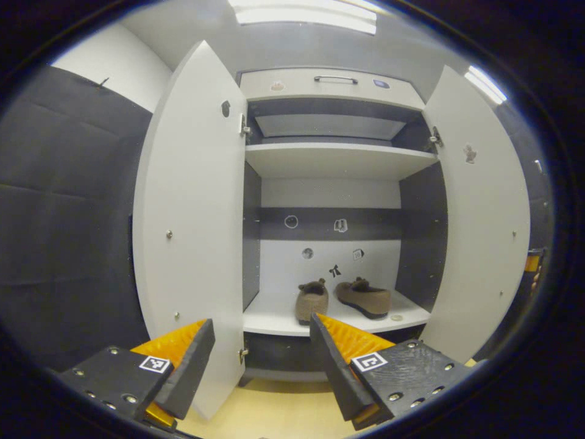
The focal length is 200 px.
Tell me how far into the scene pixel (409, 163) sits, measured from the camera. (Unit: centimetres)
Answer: roughly 44.3 centimetres
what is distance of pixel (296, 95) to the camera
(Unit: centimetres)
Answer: roughly 39.4 centimetres
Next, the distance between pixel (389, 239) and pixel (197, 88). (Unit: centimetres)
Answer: roughly 70.5 centimetres
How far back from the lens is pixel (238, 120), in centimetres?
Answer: roughly 34.9 centimetres
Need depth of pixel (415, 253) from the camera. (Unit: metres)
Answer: roughly 0.522 metres
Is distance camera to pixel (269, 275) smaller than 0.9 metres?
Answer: yes
